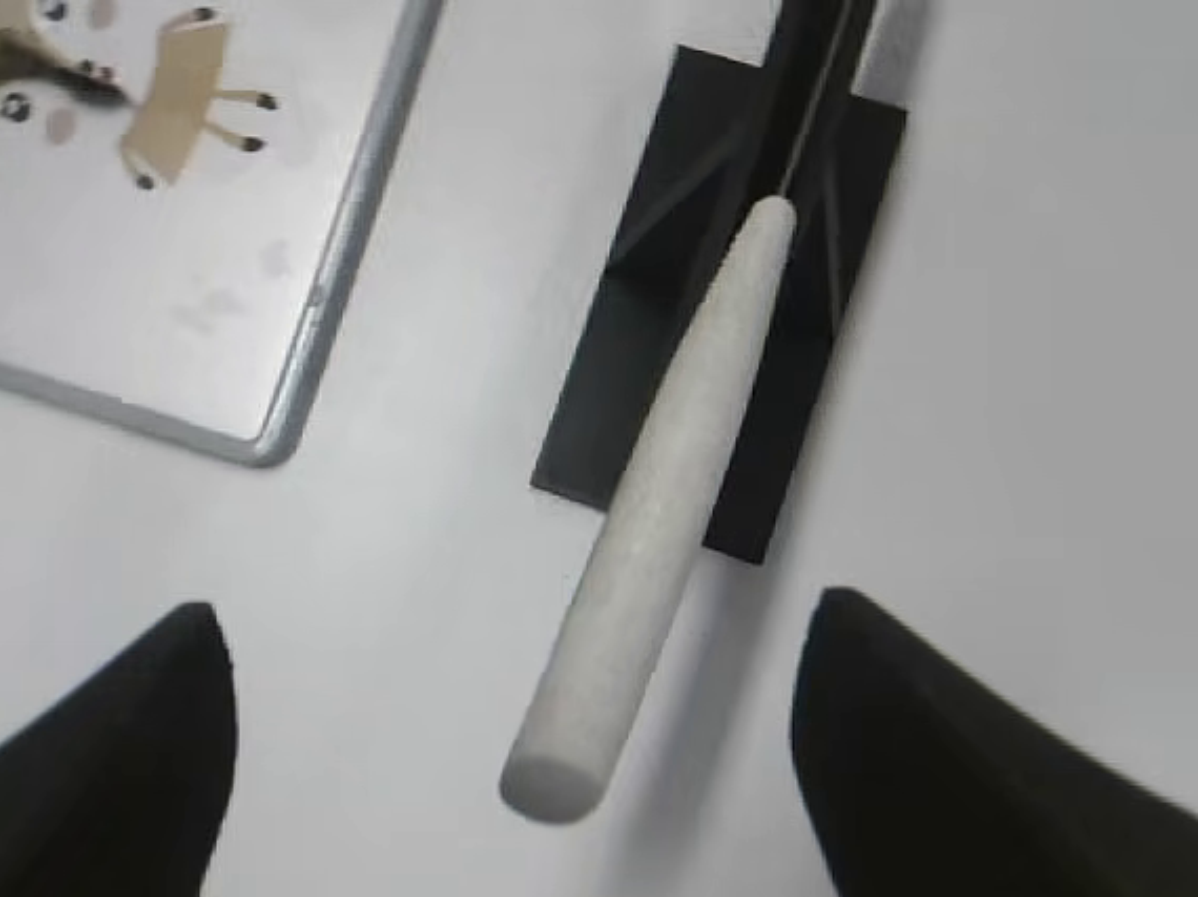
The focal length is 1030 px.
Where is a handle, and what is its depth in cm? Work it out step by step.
Location: (616, 629)
Edges: (539, 818), (789, 203)
Apparent span = √((789 - 539)² + (818 - 203)²) = 664 px
Actual span ≈ 13.0 cm
Depth = focal length · actual span / apparent span = 1030 · 13.0 / 664 = 20.2 cm
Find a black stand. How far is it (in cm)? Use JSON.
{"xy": [654, 284], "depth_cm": 34.2}
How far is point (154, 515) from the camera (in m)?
0.35
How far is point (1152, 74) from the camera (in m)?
0.34
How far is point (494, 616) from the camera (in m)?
0.34
